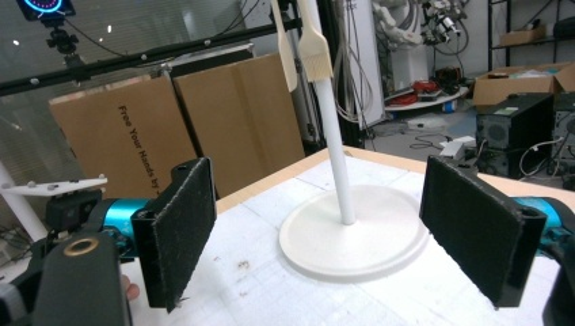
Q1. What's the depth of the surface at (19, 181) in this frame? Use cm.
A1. 217 centimetres

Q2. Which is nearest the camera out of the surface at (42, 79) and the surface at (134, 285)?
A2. The surface at (134, 285)

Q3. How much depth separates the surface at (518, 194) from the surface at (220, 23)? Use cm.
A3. 241 centimetres

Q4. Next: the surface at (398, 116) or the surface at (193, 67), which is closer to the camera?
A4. The surface at (193, 67)

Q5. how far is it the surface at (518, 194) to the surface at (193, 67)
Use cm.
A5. 202 centimetres

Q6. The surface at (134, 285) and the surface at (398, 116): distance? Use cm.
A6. 295 centimetres

